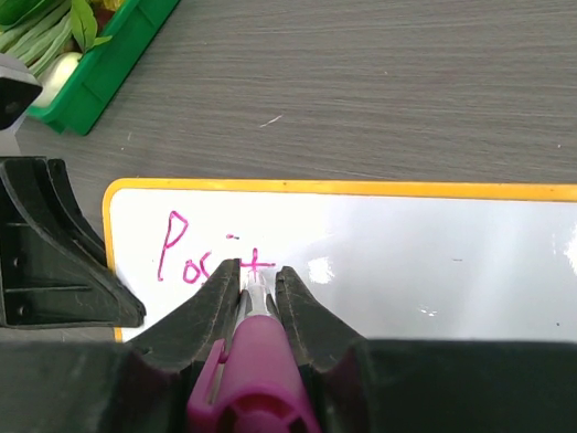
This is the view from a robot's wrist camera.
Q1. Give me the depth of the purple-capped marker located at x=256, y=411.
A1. Somewhere near 2.3 inches.

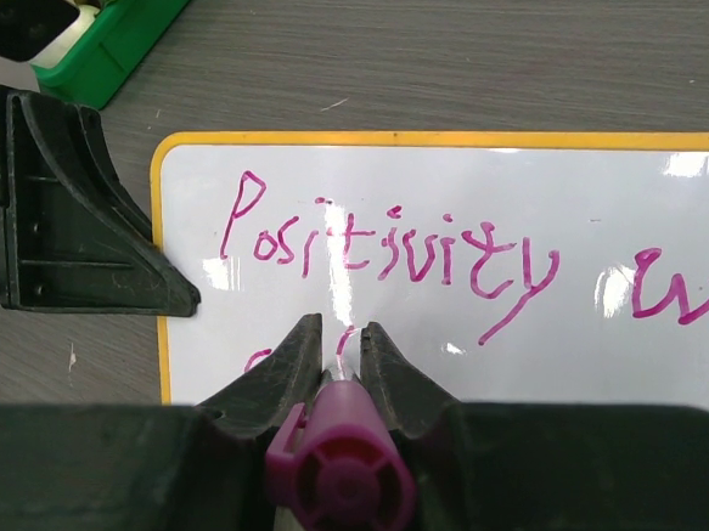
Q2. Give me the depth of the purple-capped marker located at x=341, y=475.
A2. Somewhere near 2.3 inches.

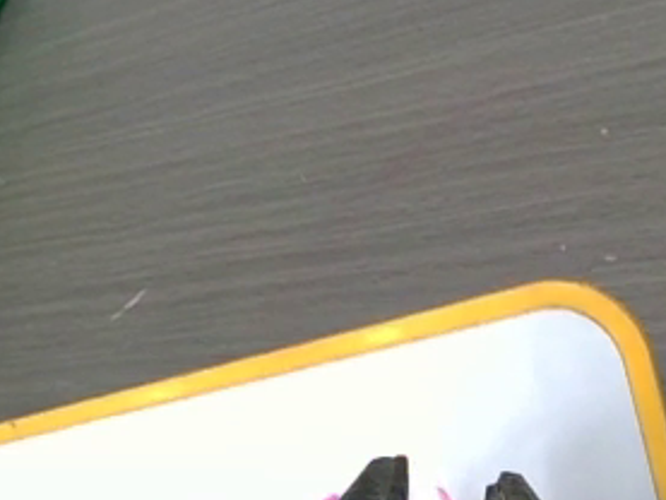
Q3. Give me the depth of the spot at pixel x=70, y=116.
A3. Somewhere near 24.4 inches.

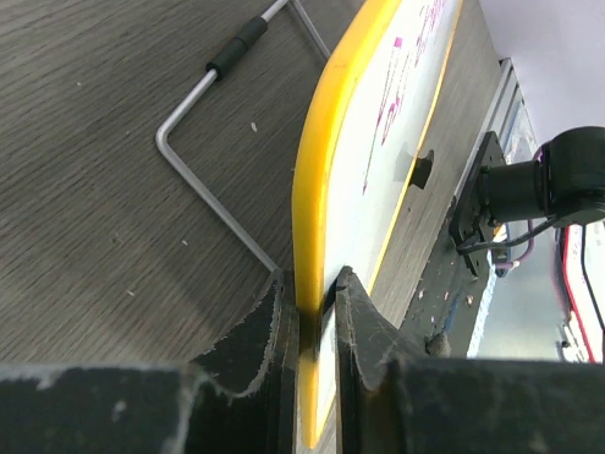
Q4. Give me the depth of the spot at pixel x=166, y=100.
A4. Somewhere near 8.8 inches.

